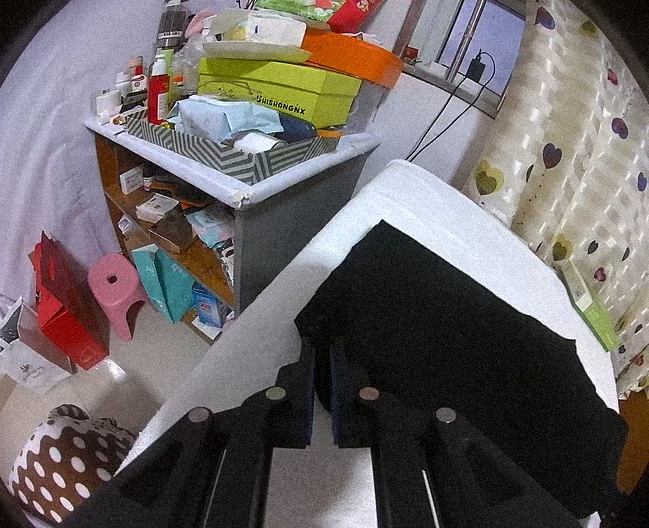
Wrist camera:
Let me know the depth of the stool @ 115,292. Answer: approximately 62.5cm
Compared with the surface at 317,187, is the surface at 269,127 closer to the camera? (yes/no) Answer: yes
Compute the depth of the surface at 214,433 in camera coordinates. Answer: approximately 6.2cm
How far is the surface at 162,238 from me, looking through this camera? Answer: approximately 47.4cm
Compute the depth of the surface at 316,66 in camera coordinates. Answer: approximately 34.8cm
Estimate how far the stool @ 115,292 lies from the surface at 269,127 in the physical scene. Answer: approximately 74.7cm
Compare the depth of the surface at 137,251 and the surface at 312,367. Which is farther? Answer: the surface at 137,251
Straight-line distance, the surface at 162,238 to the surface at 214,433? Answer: approximately 54.0cm
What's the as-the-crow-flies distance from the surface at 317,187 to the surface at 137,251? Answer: approximately 52.2cm
